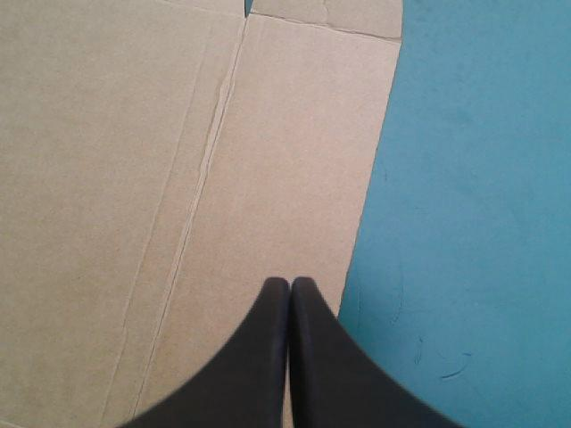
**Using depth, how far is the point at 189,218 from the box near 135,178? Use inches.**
1.7 inches

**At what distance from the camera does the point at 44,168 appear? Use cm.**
28.4 centimetres

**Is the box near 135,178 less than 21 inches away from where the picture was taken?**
yep

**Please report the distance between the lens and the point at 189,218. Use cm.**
27.0 centimetres

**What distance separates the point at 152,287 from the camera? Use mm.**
264 millimetres

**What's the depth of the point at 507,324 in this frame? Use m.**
0.242 metres

